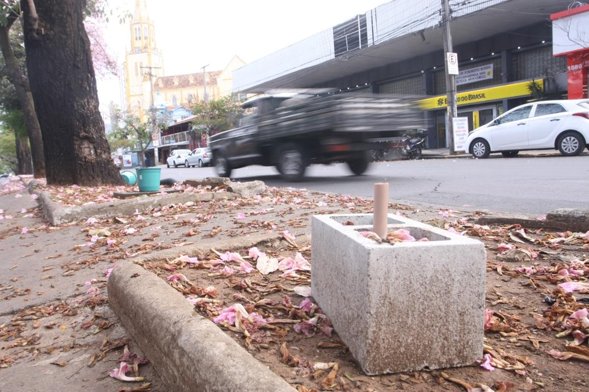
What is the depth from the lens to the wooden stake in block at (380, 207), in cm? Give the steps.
Edge pixels: (381, 182), (379, 237)
True size across the view ~ 21.7 cm
Size in pixels = sqrt((381 - 379)**2 + (237 - 182)**2) = 55 px
Focal length ~ 460 px
Distance from the camera = focal length * true size / size in pixels = 460 * 21.7 / 55 = 181.5 cm
